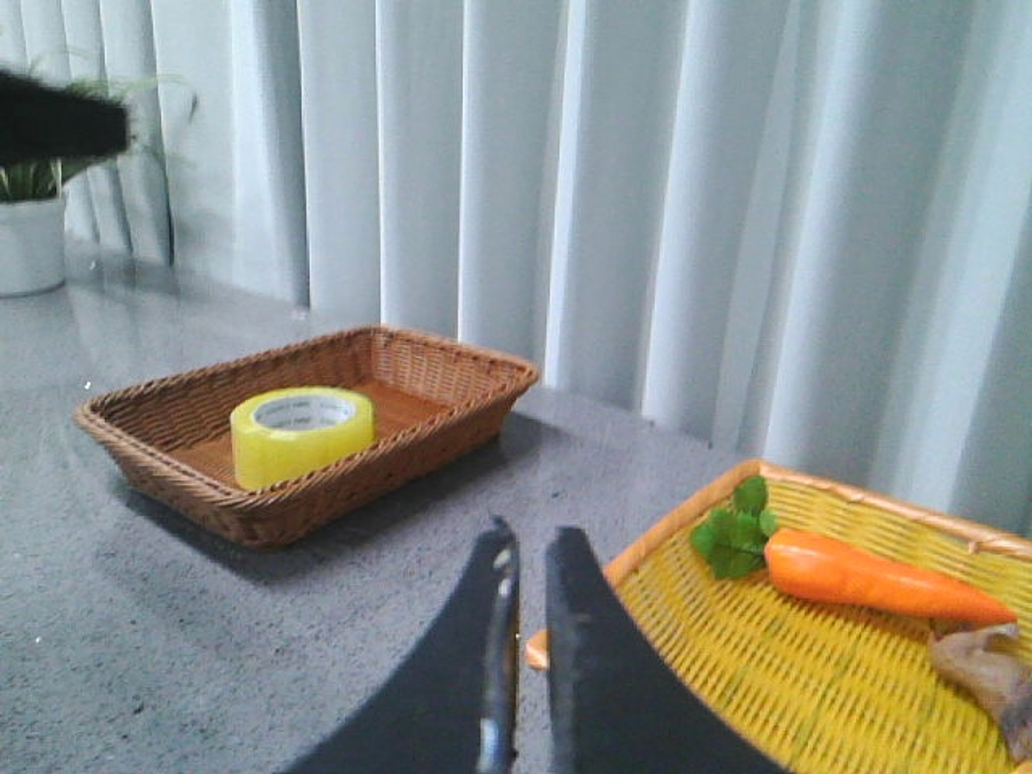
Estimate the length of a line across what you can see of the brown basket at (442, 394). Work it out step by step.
Real size ≈ 34.5 cm
Opposite edges: (132, 485), (538, 378)
Apparent size = √((538 − 132)² + (485 − 378)²) = 420 px
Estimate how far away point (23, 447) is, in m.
0.70
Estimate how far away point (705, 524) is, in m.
0.52
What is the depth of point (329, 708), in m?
0.43
